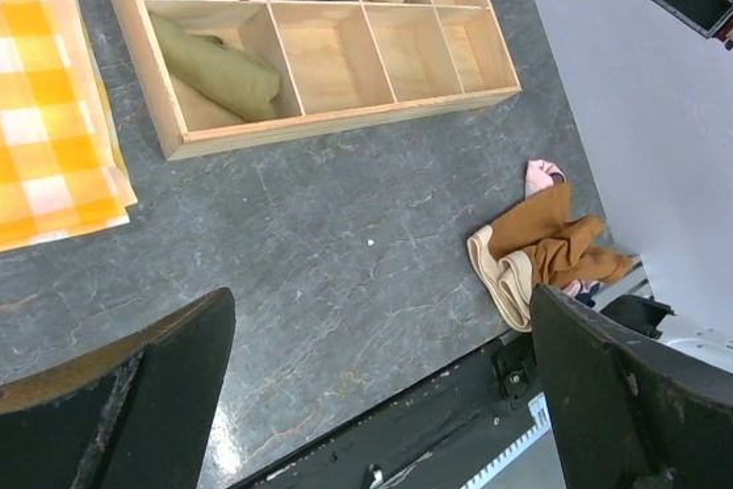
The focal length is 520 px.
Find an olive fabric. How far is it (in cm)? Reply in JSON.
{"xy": [241, 82], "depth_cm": 42.7}
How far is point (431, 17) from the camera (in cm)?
59.6
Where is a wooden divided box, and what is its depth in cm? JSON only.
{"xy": [360, 62], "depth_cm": 54.1}
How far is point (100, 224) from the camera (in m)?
0.37
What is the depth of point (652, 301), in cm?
55.9
